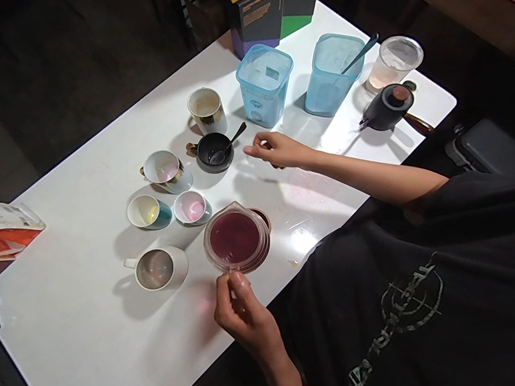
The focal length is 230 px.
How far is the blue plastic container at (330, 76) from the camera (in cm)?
52.2
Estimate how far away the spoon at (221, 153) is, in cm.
51.8
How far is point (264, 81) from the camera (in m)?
0.474
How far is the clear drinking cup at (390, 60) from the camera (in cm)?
55.9
